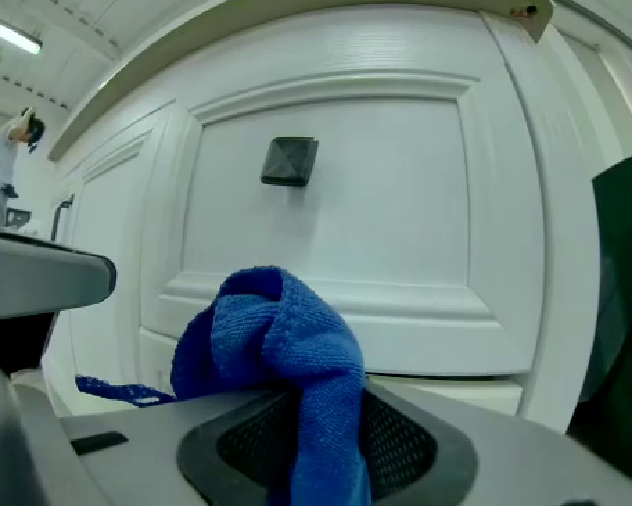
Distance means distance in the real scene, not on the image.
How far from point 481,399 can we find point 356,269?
0.347 feet

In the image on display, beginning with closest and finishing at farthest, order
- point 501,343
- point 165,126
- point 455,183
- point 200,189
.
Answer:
1. point 501,343
2. point 455,183
3. point 200,189
4. point 165,126

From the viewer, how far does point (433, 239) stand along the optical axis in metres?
0.104

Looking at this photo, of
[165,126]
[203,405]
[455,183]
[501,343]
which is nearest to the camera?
[203,405]

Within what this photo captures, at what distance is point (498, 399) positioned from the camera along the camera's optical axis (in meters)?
0.076

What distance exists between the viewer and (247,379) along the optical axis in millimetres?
77

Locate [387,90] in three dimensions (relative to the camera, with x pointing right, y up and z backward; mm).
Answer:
(45, 110, -119)

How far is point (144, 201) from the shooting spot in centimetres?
16.5

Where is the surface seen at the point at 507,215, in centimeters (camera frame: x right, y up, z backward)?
(10.6, 2.4, -9.0)

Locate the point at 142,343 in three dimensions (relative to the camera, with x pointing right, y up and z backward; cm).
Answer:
(-15.4, -7.4, -14.6)

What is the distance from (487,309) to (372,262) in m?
0.068

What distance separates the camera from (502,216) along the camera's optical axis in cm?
9.1

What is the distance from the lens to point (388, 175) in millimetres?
116

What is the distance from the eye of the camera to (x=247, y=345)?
0.246 ft

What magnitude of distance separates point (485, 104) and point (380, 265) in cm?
13.2

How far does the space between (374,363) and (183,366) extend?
101mm

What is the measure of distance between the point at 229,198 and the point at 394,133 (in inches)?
4.62

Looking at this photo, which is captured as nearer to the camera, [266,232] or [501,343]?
[501,343]

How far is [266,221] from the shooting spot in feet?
0.438

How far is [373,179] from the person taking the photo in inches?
4.66

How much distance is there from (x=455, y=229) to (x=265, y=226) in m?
0.113

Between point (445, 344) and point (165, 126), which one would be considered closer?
point (445, 344)
